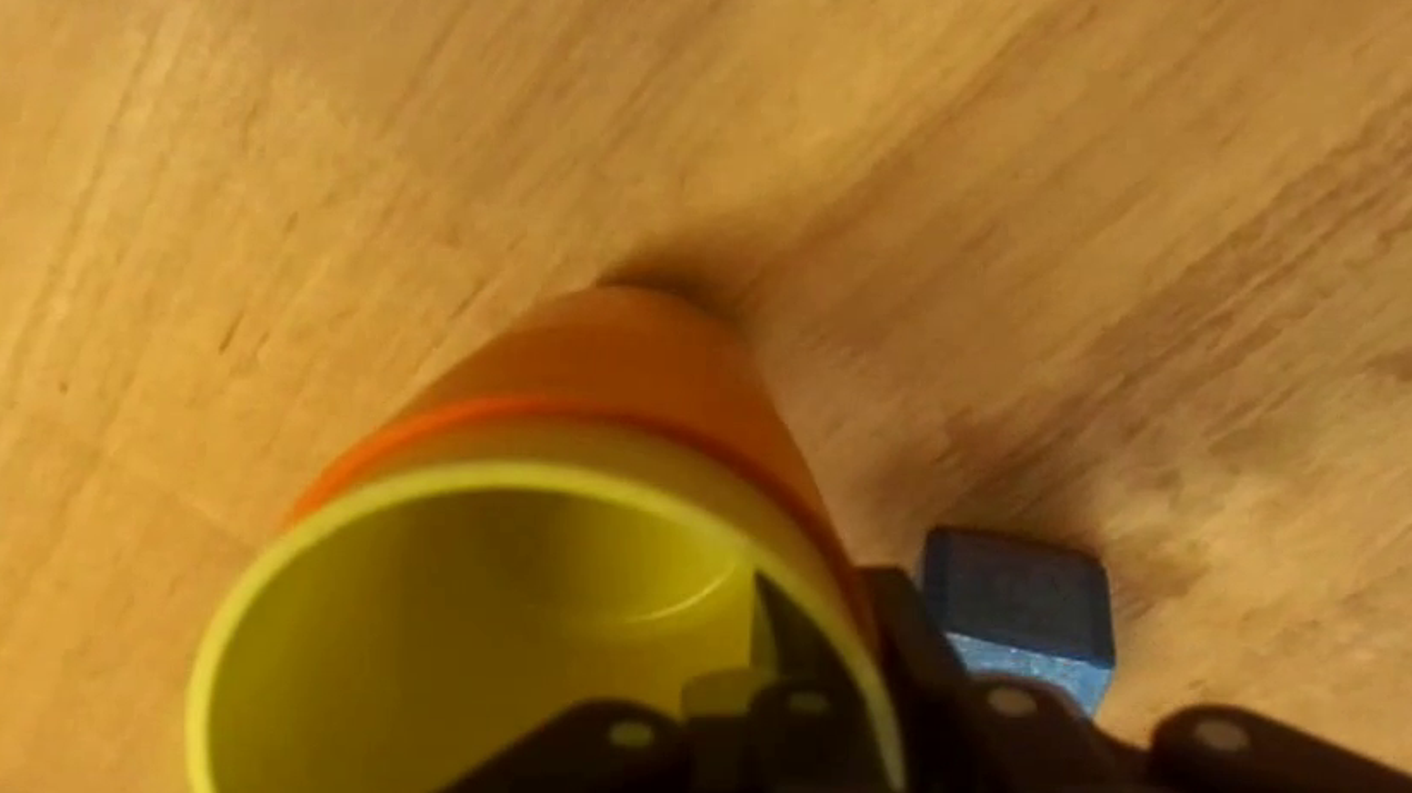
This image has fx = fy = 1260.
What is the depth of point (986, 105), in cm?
19.5
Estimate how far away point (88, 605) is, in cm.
32.0
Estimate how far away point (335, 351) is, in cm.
25.3
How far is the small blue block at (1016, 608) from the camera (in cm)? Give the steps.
Physical span ≈ 3.6 cm
Edges: (919, 572), (1114, 645)
Span in pixels = √((1114 - 919)² + (645 - 572)²) = 208 px
Distance from the camera = focal length · physical span / span in pixels = 1260 · 3.6 / 208 = 21.8 cm
